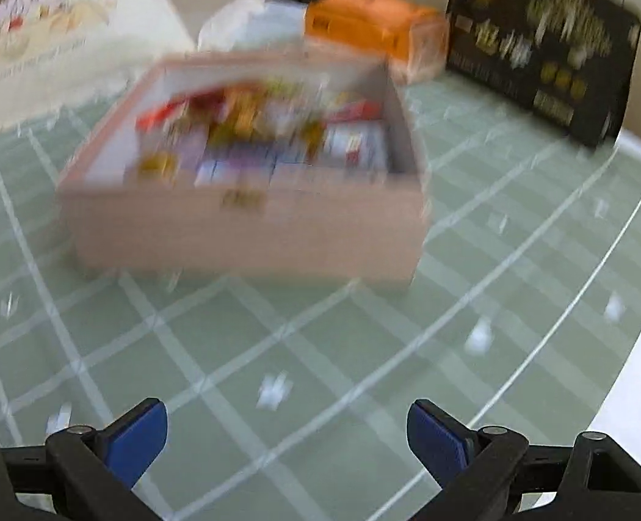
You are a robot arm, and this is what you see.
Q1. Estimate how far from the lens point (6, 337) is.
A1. It's about 21.6 centimetres away.

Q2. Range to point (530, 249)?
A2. Its depth is about 27.9 centimetres.

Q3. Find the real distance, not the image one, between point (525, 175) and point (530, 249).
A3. About 9.4 centimetres, straight-line.

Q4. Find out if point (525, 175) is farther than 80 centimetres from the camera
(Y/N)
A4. N.

